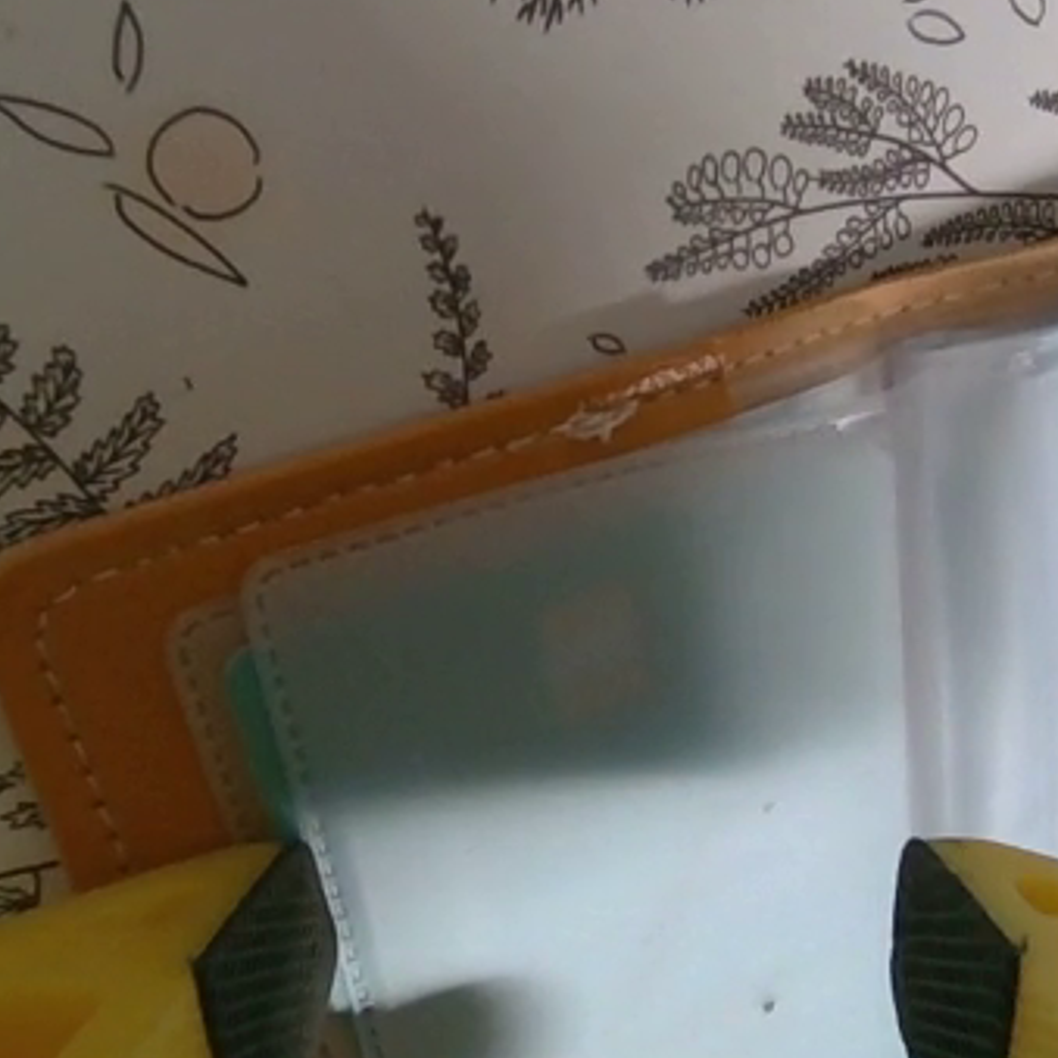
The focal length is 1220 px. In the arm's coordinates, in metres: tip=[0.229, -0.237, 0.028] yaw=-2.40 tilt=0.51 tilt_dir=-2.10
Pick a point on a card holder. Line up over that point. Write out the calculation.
Card holder: at (607, 731)
Going straight down, the gripper lands at: (562, 843)
Error right in the image ≈ 0.004 m
Error up in the image ≈ 0.009 m
Image right, in the arm's axes = (cos(yaw), sin(yaw)) = (cos(-2.40), sin(-2.40)) = (-0.737, -0.675)
Image up, in the arm's axes = (-sin(yaw), cos(yaw)) = (0.675, -0.737)
Move = error right · image right + error up · image up = 0.004 · (-0.737, -0.675) + 0.009 · (0.675, -0.737) = (0.003, -0.009) m
New position = tip + move = (0.229, -0.237) + (0.003, -0.009) = (0.232, -0.246) m
Length of the move = √(0.003² + (-0.009)²) = 0.009 m
Already lined up (within 0.02 m)? 0.009 < 0.02, so yes
